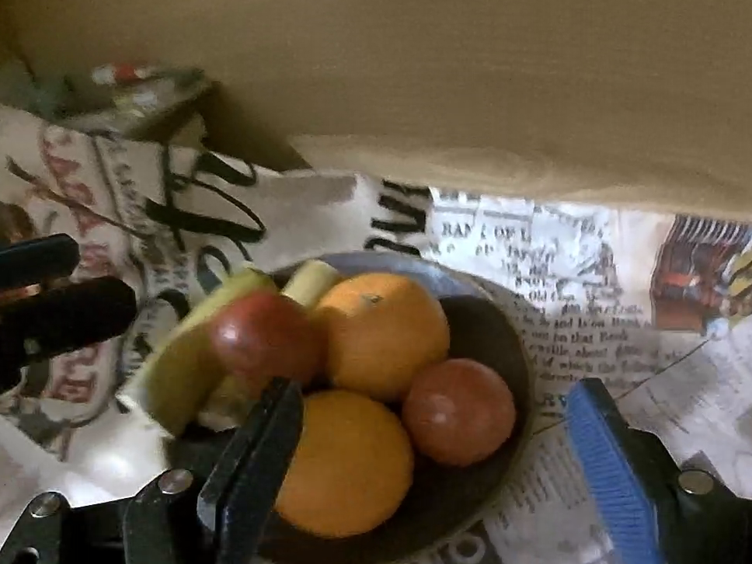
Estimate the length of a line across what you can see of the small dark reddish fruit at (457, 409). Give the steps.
Actual span ≈ 4.5 cm
Edge pixels: (437, 364), (481, 460)
Apparent span = √((481 − 437)² + (460 − 364)²) = 106 px
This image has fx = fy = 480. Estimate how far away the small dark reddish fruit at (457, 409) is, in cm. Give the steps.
Depth = focal length × actual span / apparent span = 480 × 4.5 / 106 = 20.4 cm
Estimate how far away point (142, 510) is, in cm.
6.2
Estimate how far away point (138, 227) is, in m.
0.276
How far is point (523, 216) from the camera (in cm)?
31.9
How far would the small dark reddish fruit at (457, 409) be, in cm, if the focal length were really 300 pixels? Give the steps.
Depth = focal length × actual span / apparent span = 300 × 4.5 / 106 = 12.7 cm
